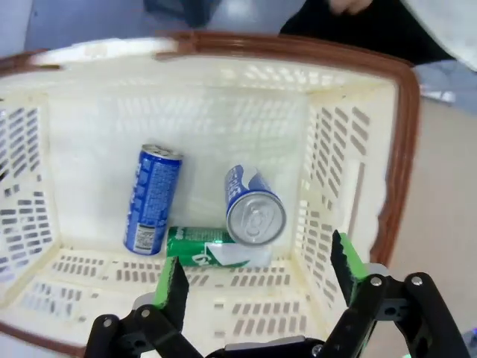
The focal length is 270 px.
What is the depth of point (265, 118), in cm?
33.1
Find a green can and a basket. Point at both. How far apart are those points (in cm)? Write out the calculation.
Green can: at (199, 246), depth ≈ 32.4 cm
Basket: at (314, 112), depth ≈ 31.1 cm
Difference in the image plane ≈ 21.5 cm
Depth difference = 32.4 − 31.1 = 1.3 cm
Distance = √(difference in the image plane² + depth difference²) = √(21.5² + 1.3²) = 21.5 cm
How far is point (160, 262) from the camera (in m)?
0.356
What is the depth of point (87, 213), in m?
0.350
